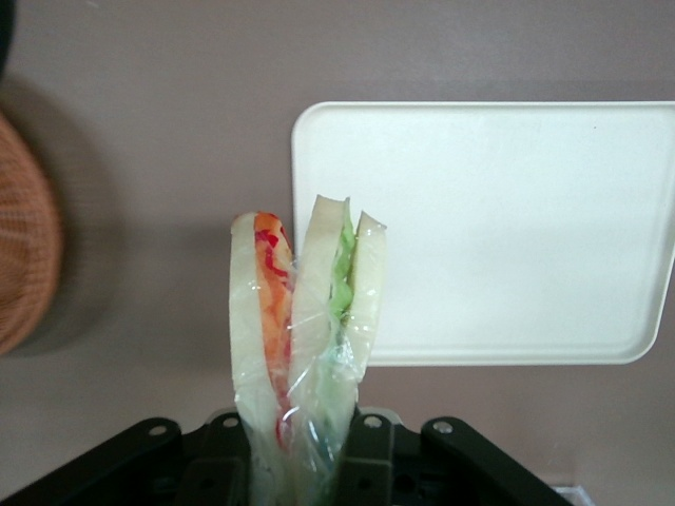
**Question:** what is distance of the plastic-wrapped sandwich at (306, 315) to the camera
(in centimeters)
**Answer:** Looks like 12 centimeters.

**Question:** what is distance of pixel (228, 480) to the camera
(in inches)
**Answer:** The depth is 3 inches.

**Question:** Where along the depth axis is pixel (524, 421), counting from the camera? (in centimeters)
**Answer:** About 47 centimeters.

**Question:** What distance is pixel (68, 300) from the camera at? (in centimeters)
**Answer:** I'd estimate 43 centimeters.

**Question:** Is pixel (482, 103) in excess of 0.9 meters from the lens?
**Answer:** No

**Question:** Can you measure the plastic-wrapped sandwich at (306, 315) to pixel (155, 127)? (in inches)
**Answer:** About 13 inches, straight-line.

